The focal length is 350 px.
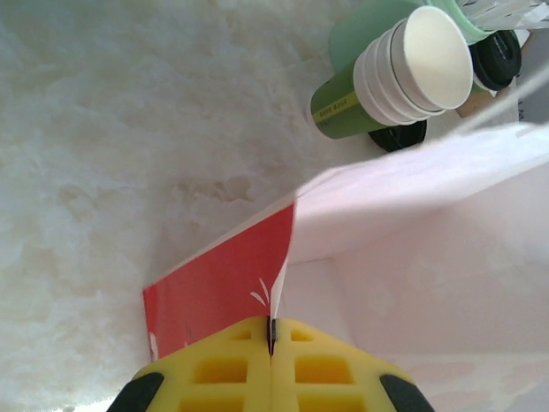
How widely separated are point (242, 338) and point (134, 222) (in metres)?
0.254

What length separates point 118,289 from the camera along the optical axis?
0.961 feet

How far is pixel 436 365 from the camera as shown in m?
0.282

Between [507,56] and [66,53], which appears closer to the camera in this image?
[66,53]

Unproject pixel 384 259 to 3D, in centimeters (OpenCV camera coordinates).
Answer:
(10.2, 5.0, 32.4)

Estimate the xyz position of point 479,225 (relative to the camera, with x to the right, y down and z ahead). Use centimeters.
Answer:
(15.0, 1.5, 25.4)

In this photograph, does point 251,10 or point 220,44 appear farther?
point 251,10

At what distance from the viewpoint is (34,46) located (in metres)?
0.280

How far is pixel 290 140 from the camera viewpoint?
15.65 inches

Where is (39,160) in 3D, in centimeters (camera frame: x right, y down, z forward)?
(-18.9, -3.6, 27.4)

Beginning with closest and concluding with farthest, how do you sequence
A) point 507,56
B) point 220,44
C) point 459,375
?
point 459,375, point 220,44, point 507,56

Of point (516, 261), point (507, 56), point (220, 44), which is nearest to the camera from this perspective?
point (516, 261)

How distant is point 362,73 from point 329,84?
2.53 inches

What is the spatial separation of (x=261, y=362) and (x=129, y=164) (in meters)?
0.279

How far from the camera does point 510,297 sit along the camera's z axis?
23.7cm

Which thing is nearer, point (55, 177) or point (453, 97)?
point (55, 177)

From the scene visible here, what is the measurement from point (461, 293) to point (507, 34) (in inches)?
13.64

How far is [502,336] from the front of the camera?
9.49 inches

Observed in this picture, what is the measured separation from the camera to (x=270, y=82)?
0.391 metres

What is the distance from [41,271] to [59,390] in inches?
3.68

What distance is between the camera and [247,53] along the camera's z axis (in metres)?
0.380

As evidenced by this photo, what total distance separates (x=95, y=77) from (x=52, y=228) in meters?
0.135

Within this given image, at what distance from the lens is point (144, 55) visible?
0.324 metres
